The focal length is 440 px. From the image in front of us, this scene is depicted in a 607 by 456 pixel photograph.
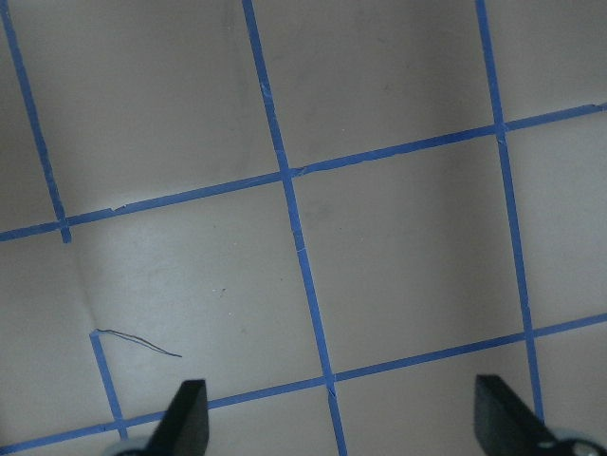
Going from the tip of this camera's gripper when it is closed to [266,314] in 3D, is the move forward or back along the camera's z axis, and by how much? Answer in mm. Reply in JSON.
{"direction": "forward", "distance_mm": 337}

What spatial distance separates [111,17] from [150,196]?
0.605 feet

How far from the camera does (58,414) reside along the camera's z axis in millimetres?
504

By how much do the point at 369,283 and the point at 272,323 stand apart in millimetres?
118

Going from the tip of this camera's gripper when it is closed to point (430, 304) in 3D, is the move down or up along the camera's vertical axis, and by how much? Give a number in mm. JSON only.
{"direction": "down", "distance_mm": 29}

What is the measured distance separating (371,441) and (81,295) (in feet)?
1.224

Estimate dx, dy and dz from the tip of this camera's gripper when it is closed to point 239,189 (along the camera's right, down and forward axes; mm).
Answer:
(-83, -99, 317)

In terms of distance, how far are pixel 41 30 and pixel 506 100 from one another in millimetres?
491

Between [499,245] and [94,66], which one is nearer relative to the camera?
[94,66]

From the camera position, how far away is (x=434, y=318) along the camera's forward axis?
0.505 meters

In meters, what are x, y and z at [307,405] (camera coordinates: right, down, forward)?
(0.003, 0.206, 0.514)

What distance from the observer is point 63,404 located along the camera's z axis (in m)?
0.502

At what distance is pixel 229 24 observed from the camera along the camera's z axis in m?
0.453

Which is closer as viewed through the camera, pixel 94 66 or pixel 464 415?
pixel 94 66

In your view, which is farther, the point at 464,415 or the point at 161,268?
the point at 464,415

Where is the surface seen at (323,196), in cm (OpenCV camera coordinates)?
(2.0, -3.5, 48.1)

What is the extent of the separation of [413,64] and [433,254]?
0.206 metres

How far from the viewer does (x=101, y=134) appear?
463 millimetres

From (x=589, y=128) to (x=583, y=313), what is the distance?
0.210 m

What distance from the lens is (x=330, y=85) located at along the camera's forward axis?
46.6cm

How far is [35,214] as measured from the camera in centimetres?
47.2

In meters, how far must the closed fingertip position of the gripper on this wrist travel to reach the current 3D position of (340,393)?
0.380

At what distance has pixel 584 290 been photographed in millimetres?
508

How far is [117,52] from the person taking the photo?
0.453 meters

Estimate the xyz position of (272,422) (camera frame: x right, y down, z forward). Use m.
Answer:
(-0.038, 0.227, 0.516)
